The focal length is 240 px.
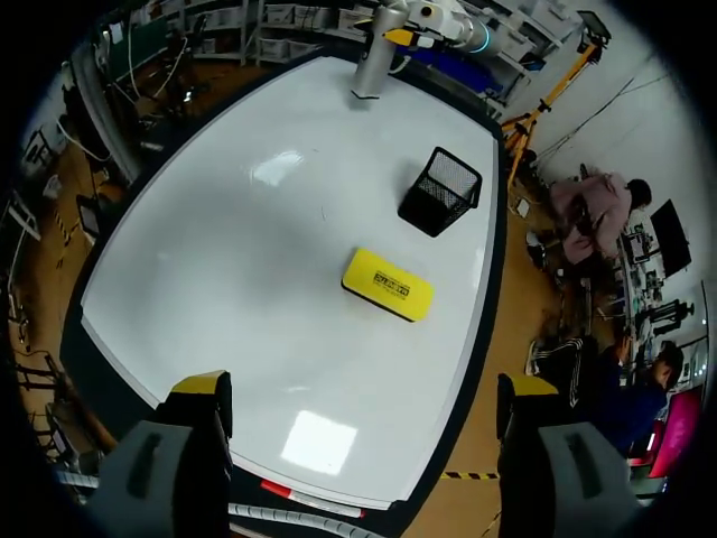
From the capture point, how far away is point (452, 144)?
44.8 cm

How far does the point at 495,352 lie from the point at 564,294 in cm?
111.7

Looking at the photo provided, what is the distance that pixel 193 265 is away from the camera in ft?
0.804

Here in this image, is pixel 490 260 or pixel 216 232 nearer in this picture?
pixel 216 232

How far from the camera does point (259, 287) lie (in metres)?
0.262

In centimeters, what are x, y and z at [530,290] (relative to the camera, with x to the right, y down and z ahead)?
(122.8, 12.1, 143.5)

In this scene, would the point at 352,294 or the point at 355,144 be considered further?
the point at 355,144

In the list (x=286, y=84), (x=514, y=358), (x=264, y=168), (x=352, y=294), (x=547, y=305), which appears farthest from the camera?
(x=547, y=305)

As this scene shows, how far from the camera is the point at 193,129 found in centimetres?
30.3

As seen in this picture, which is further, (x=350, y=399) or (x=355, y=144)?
(x=355, y=144)

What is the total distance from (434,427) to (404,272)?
0.213 m

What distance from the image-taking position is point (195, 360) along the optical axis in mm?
213

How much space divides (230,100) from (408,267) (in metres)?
0.509

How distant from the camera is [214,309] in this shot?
238 mm

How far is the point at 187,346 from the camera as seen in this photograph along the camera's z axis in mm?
215

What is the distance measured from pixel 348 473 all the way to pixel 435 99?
0.832m

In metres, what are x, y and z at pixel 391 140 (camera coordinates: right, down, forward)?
(0.051, -0.254, 0.396)

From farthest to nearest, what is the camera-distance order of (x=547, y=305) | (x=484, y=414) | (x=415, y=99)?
1. (x=547, y=305)
2. (x=484, y=414)
3. (x=415, y=99)

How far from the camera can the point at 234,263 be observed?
26.1 cm

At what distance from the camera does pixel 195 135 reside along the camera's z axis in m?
0.300

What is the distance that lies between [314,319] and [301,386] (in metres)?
0.079

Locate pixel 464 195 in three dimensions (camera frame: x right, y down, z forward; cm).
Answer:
(14.6, -11.5, 31.0)

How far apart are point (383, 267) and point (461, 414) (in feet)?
0.781
